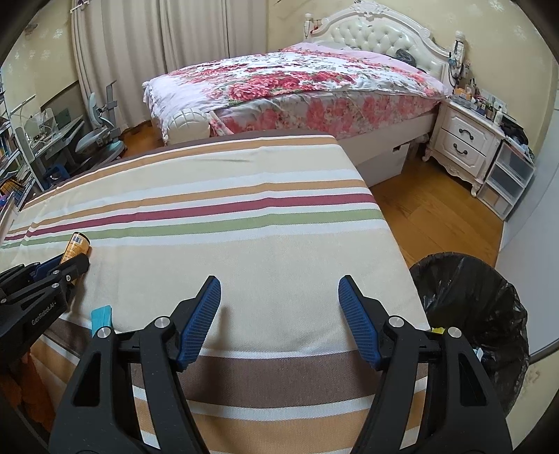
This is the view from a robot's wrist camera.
[request] What's the z-distance of the spot at (429, 153) from the camera? Report lengths in millimeters. Answer in JSON.
[reply] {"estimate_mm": 1285}
[request] Say the depth of the spot at (180, 168). Report lengths in millimeters. Answer in JSON.
[reply] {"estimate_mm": 228}
[request] distance camera the spot at (152, 111)
Report lengths in millimeters. Answer in JSON.
[reply] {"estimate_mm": 622}
